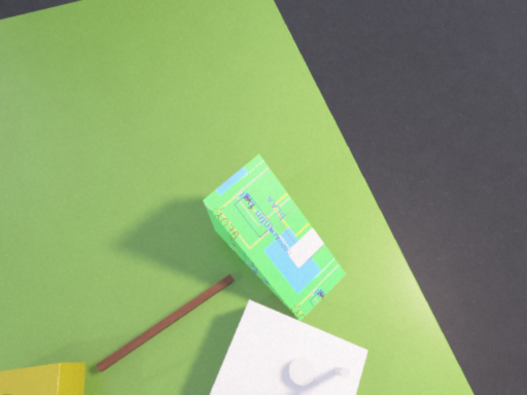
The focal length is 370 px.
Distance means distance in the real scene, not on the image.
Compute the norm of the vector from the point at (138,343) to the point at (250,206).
20 cm

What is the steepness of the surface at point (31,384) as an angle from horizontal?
0°

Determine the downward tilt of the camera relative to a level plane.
66°

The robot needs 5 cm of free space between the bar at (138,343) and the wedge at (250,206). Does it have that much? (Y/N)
N

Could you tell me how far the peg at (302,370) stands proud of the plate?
1 cm

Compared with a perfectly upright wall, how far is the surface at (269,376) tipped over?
90°

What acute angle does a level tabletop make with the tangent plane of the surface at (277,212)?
34°

